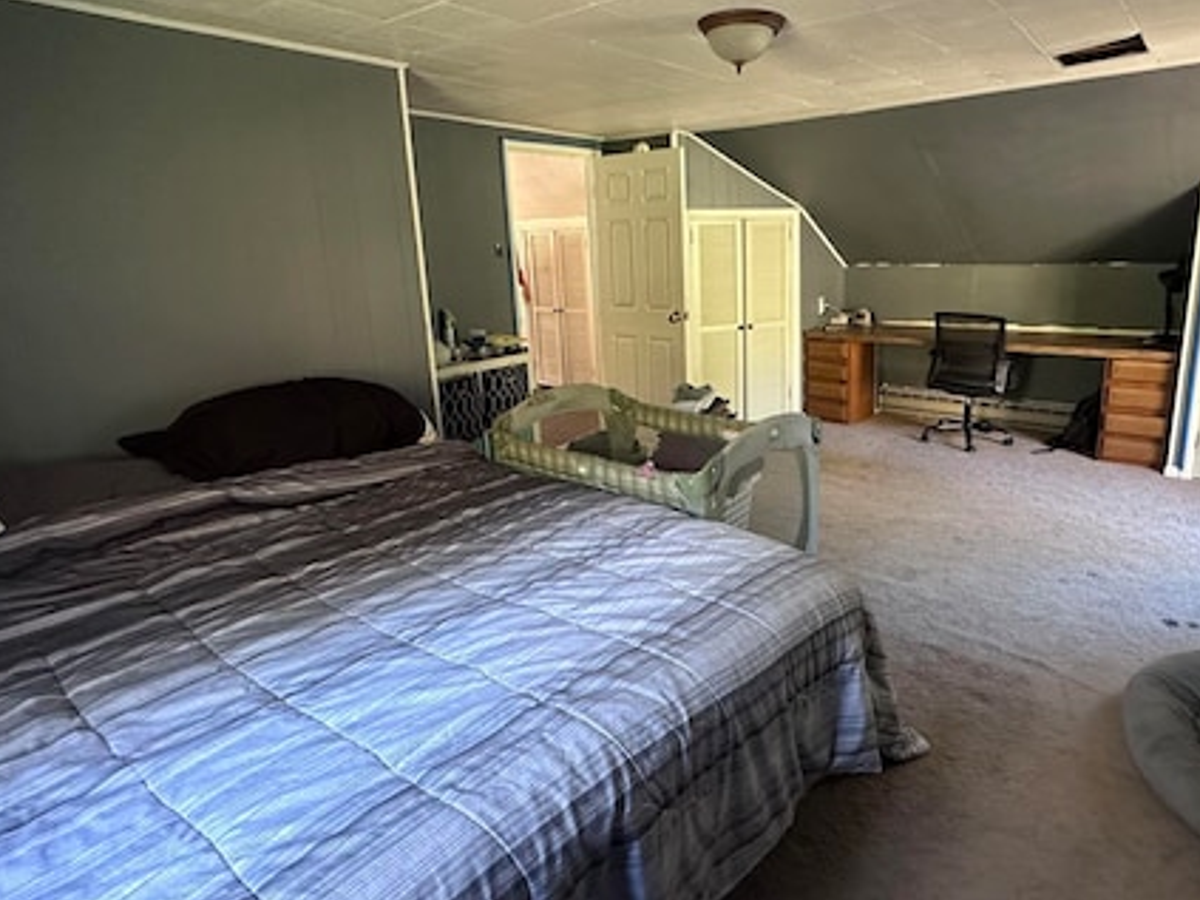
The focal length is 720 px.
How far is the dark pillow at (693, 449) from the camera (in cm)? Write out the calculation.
Edge pixels: (657, 438), (726, 444)
Actual span ≈ 27.2 cm
Span in the image = √((726 − 657)² + (444 − 438)²) = 69 px
Distance = focal length × actual span ÷ span in the image = 720 × 27.2 ÷ 69 = 283.8 cm
